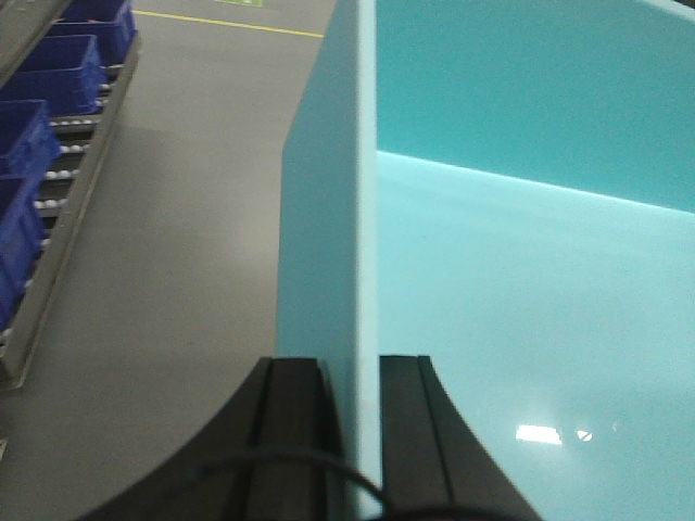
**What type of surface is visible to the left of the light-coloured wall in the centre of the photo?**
A plain grey floor

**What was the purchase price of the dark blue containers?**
The photo cannot show that.

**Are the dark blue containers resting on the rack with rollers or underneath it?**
On

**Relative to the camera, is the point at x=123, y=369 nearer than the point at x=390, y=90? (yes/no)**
No

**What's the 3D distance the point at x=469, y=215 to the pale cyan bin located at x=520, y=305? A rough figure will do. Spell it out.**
Four centimetres

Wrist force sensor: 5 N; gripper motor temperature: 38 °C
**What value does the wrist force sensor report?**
5 N

